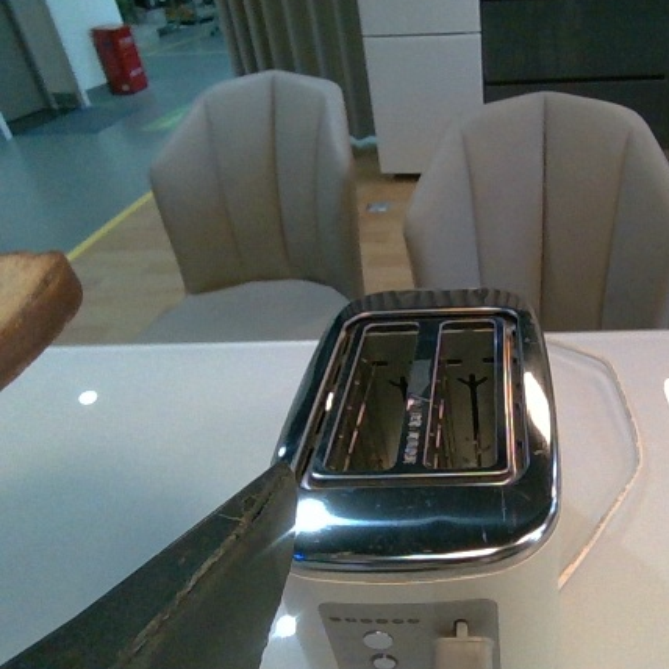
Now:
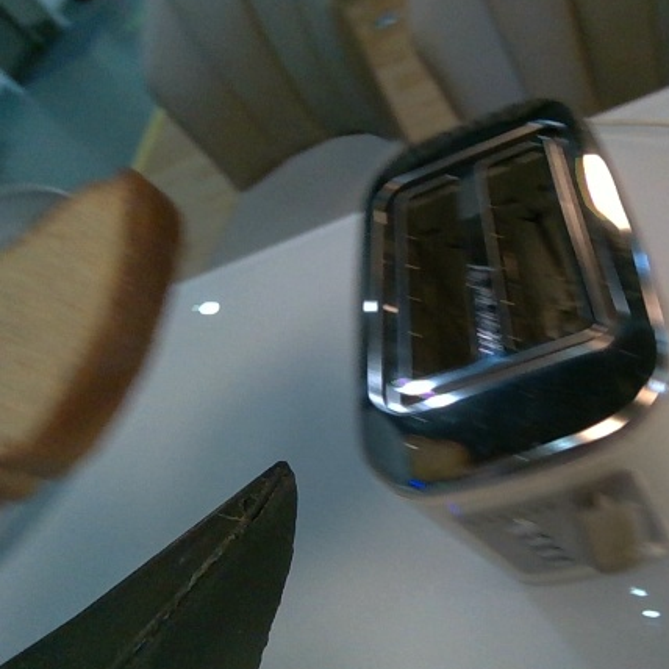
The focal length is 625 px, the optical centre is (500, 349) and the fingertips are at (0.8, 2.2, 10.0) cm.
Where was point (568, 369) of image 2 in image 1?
[468, 494]
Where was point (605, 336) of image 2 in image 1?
[507, 477]
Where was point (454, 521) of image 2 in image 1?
[318, 610]
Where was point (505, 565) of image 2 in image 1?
out of view
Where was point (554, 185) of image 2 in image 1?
[494, 358]
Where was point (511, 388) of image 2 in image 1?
[416, 496]
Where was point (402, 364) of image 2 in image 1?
[320, 454]
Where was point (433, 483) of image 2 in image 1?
[315, 559]
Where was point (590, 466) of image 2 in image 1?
[463, 584]
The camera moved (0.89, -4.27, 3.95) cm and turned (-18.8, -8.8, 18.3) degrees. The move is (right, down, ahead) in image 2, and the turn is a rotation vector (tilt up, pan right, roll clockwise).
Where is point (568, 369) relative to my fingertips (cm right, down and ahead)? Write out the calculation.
Match in image 1: (468, 494)
Lens distortion: small
With the camera's turn undone = (468, 494) rotated by (18.8, 8.8, -18.3) degrees = (577, 277)
Disparity in y = 277 - 369 = -92 px
Pixels from centre = 277 - 349 = -72 px
Depth = (focal length * move down - pixels from centre * move ahead) / disparity = (625 * (-4.27) - (-72) * 3.95) / (-92) = (-2668.75 - (-284.4)) / (-92) = -2384.35 / (-92) = 25.9 cm
Right of the camera = (x - centre x) * depth / focal length = (568 - 500) * 25.9 / 625 = 2.8 cm
Down from the camera = (y - centre y) * depth / focal length = (369 - 349) * 25.9 / 625 = 0.8 cm
From the fingertips = (right, down, depth) - fingertips = (2.8, 0.8, 25.9) - (0.8, 2.2, 10.0) = (2.0, -1.4, 15.9) cm
If I closed now, would that point be between the fingertips? no
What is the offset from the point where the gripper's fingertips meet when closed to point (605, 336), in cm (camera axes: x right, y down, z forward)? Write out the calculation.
Match in image 1: (507, 477)
Lens distortion: small
With the camera's turn undone = (507, 477) rotated by (18.8, 8.8, -18.3) degrees = (610, 249)
Disparity in y = 249 - 336 = -87 px
Pixels from centre = 249 - 349 = -100 px
Depth = (focal length * move down - pixels from centre * move ahead) / disparity = (625 * (-4.27) - (-100) * 3.95) / (-87) = (-2668.75 - (-395)) / (-87) = -2273.75 / (-87) = 26.1 cm
Right of the camera = (x - centre x) * depth / focal length = (605 - 500) * 26.1 / 625 = 4.4 cm
Down from the camera = (y - centre y) * depth / focal length = (336 - 349) * 26.1 / 625 = -0.5 cm
From the fingertips = (right, down, depth) - fingertips = (4.4, -0.5, 26.1) - (0.8, 2.2, 10.0) = (3.6, -2.7, 16.1) cm
If I closed now, would that point be between the fingertips? no
